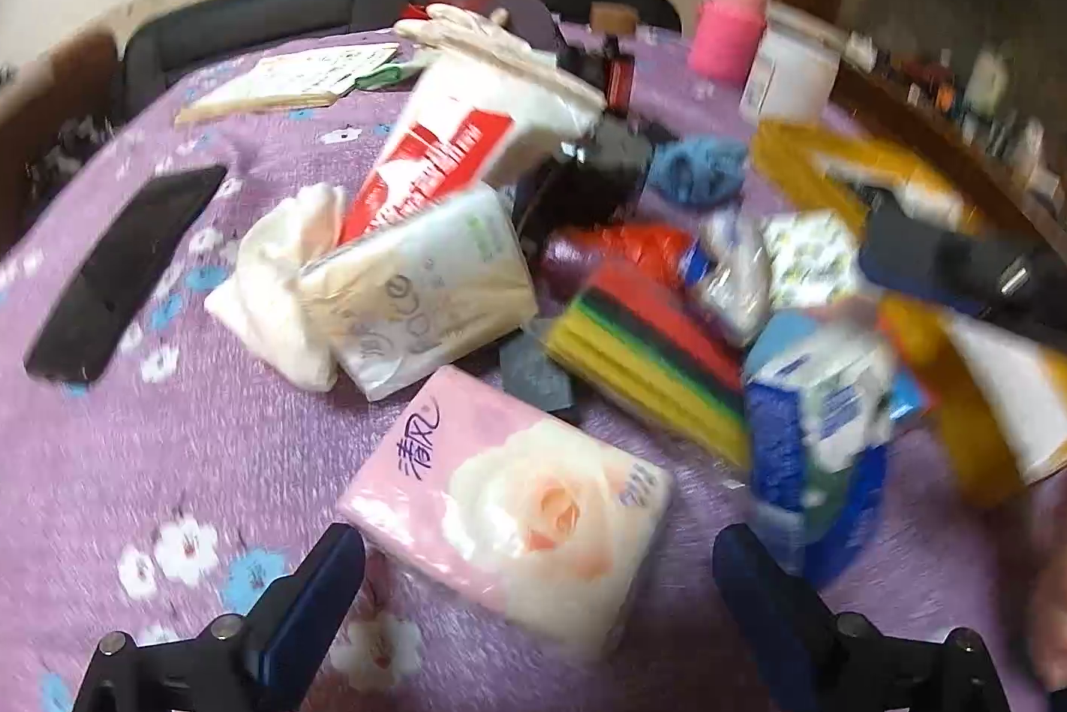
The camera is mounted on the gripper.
### Is the pink tissue pack more than 100 mm wide, edge to edge?
No.

### Depth to the pink tissue pack, please. Use mm.
Around 108 mm.

### For my depth test, please say which of the black phone and the white cloth at [255, 300] is the farther object.
The black phone.

